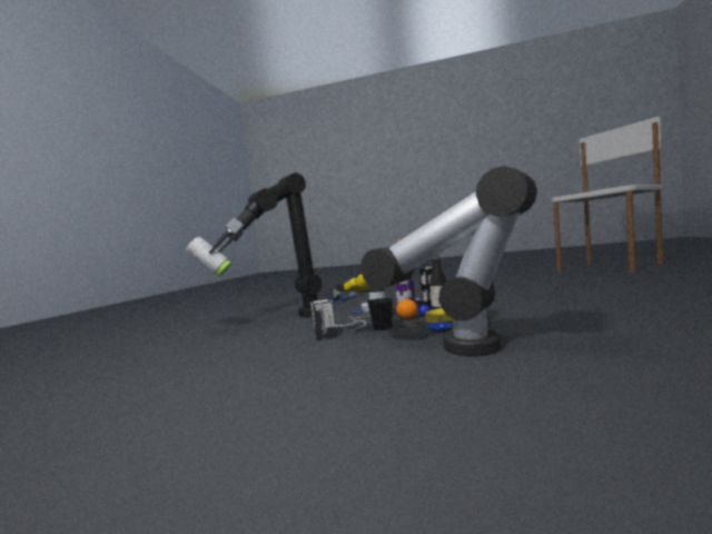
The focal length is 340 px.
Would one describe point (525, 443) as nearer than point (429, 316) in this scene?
Yes

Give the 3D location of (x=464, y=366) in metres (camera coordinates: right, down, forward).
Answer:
(0.247, 0.227, 0.776)

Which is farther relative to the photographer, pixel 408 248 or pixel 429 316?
pixel 429 316

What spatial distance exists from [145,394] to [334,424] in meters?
0.508

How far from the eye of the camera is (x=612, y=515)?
1.149ft

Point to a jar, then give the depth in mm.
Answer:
(207, 258), 1242 mm

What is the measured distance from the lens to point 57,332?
1753 millimetres

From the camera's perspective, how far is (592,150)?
2.244 metres

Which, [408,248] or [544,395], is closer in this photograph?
[544,395]

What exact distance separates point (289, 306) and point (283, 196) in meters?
0.650

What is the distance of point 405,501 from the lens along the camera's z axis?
0.397 m

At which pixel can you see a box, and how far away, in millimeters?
[323,319], 1108 millimeters

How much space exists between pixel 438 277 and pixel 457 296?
1.367 feet

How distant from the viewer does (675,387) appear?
591 mm

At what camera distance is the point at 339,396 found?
0.686 meters

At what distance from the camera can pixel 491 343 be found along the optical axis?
2.721 feet

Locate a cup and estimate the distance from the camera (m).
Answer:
[381, 313], 1.143 m

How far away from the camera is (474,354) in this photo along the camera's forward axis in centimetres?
82.8

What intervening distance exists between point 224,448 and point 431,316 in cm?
78.4

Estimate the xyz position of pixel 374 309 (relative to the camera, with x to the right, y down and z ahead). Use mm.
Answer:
(62, 144, 1148)
